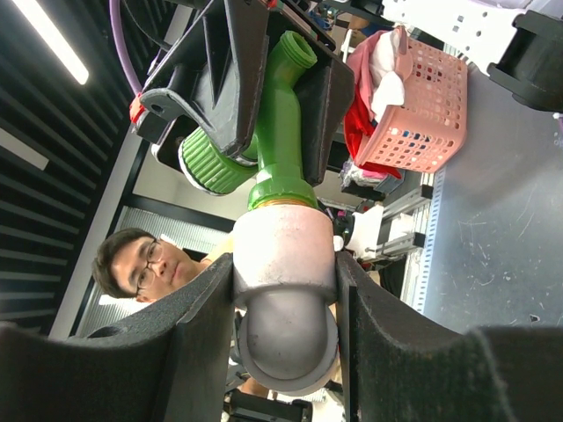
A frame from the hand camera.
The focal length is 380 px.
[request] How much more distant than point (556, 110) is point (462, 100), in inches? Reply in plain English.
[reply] Point (462, 100) is farther by 15.4 inches.
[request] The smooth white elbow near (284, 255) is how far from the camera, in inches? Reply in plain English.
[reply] I'd say 4.7 inches.
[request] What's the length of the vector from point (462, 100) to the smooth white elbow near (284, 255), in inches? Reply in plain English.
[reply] Best guess: 29.5 inches.
